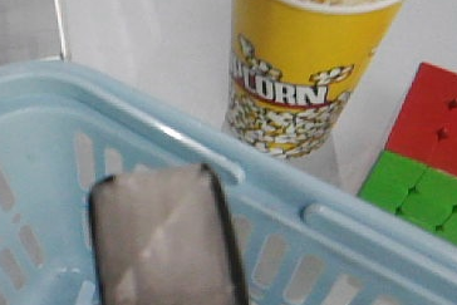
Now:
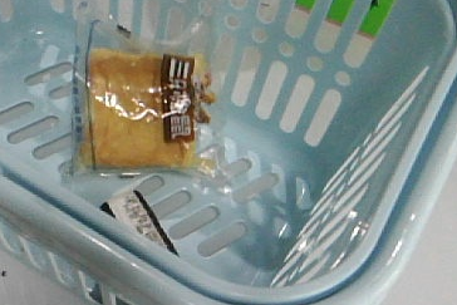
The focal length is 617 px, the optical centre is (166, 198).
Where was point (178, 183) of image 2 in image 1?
out of view
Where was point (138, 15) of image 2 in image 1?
hidden
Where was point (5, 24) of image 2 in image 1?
[38, 271]
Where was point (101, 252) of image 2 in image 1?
out of view
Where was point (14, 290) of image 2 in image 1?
out of view
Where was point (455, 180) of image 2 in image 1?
out of view
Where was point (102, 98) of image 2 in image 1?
out of view
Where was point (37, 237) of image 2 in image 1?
out of view
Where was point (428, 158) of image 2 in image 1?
out of view
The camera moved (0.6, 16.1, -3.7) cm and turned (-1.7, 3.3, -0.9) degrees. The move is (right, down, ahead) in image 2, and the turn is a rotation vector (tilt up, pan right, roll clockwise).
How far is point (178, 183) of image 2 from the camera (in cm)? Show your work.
In image 1: out of view, so can't triangulate
Depth ≈ 42.2 cm
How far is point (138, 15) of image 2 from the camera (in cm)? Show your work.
In image 1: hidden, so can't triangulate
Depth ≈ 42.1 cm
